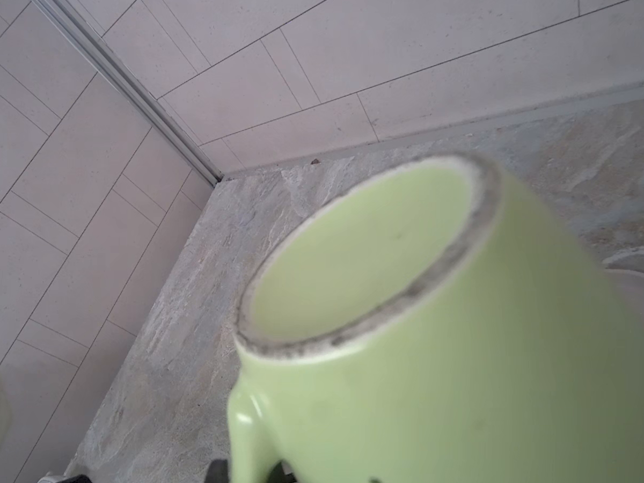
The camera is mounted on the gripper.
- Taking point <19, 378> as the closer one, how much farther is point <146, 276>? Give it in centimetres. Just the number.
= 19.6
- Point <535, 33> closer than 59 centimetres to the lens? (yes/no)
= yes
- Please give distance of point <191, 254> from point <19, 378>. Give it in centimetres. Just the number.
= 37.2
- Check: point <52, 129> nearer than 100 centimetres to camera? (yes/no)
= yes
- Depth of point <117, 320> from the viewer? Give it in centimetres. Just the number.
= 67.5
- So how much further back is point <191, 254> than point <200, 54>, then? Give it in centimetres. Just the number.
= 12.2
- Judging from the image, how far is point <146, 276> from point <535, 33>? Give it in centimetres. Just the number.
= 71.0
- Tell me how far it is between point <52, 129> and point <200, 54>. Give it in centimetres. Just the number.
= 30.3
